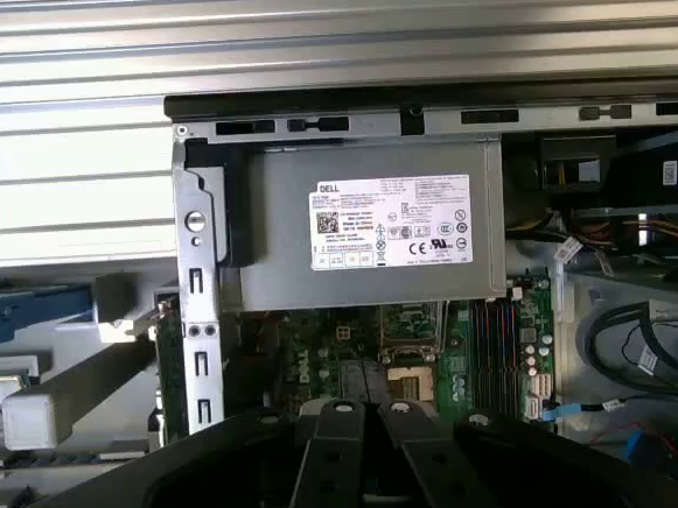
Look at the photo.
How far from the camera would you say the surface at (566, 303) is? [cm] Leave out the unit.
38.0

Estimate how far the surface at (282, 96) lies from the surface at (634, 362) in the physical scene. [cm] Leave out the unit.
36.6

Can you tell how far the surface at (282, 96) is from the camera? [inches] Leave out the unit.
8.3

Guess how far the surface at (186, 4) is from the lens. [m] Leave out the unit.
0.362

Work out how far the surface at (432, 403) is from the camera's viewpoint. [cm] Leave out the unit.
37.5

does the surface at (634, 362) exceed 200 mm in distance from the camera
yes

